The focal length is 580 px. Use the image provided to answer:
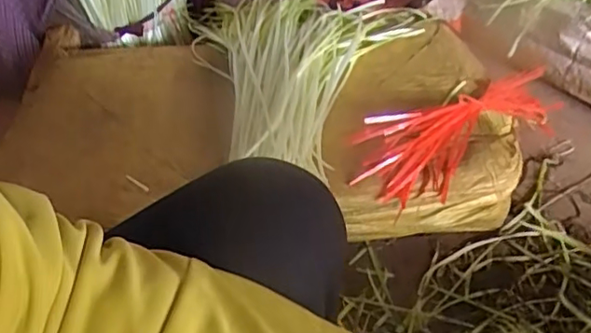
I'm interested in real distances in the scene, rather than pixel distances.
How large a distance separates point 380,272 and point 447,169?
0.164 metres

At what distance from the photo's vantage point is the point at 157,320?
0.929 feet

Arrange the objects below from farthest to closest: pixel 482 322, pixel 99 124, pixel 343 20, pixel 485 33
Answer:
pixel 485 33 → pixel 343 20 → pixel 99 124 → pixel 482 322

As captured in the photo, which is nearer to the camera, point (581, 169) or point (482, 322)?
point (482, 322)

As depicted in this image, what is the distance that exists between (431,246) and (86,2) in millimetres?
630

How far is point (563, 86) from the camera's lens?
993 mm

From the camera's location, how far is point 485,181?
72.6 cm

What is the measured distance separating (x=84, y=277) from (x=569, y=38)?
87.3cm

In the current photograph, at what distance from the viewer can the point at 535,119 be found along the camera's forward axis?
94.8cm

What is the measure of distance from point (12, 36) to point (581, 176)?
92.6 centimetres

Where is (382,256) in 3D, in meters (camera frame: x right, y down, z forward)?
(0.119, 0.122, 0.802)

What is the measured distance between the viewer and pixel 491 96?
31.44 inches

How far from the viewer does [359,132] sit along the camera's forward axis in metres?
0.752

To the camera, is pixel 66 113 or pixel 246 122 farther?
pixel 66 113

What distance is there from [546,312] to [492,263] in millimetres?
87

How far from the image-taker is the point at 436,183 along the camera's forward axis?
0.719 metres

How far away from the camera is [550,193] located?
868mm

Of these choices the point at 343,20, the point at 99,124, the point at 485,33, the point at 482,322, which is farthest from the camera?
the point at 485,33

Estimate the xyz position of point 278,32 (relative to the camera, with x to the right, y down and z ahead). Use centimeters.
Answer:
(-2.7, -20.7, 88.6)

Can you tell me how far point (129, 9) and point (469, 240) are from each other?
2.065ft

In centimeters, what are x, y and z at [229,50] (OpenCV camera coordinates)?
(-10.1, -17.8, 88.4)

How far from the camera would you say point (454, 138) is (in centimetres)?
75.5

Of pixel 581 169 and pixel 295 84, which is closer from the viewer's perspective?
pixel 295 84
